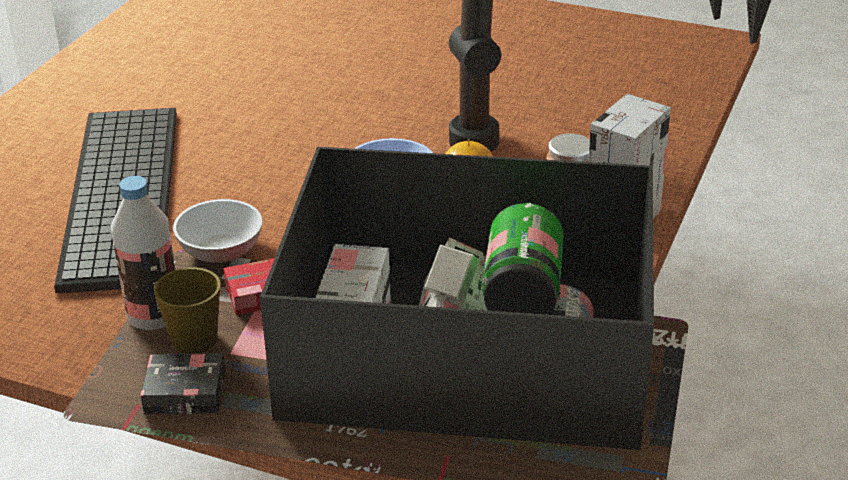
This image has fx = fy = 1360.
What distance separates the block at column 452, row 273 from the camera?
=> Around 151 cm
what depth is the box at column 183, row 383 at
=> Around 150 cm
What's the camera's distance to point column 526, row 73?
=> Around 214 cm
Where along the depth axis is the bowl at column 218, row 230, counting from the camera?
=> Around 178 cm
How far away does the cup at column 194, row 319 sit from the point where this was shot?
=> Around 155 cm
